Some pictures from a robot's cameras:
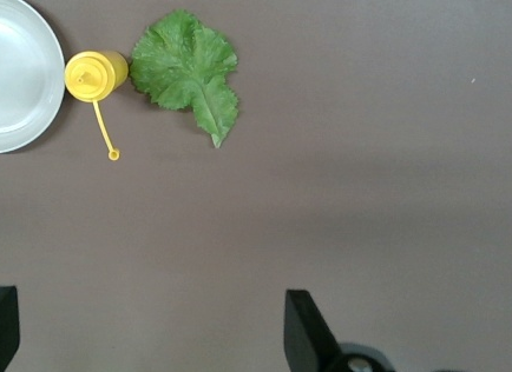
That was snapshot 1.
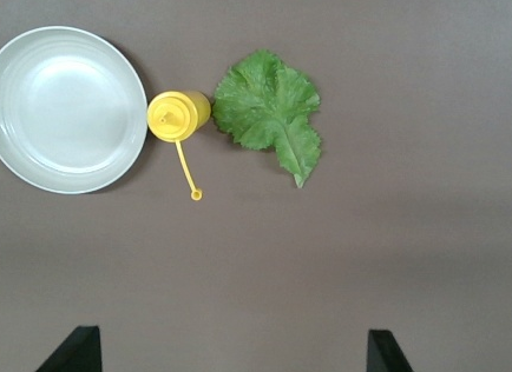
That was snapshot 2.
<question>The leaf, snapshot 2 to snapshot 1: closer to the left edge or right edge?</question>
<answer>left edge</answer>
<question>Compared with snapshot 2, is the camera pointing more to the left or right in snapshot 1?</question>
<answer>right</answer>
